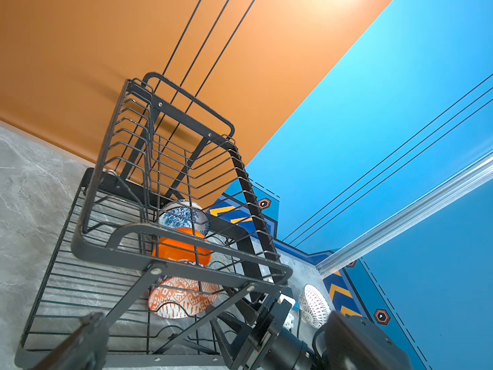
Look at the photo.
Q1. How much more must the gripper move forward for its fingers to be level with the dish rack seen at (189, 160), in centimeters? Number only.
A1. 36.0

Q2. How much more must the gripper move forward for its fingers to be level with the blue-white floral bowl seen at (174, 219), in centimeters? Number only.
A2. 31.3

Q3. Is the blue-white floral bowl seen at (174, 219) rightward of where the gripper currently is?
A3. no

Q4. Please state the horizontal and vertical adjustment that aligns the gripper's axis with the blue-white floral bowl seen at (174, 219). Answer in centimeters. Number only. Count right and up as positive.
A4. [-8.2, -14.5]

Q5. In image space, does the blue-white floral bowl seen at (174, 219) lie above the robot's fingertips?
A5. yes

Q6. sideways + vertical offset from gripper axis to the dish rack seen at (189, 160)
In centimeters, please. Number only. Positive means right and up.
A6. [-5.1, -5.0]

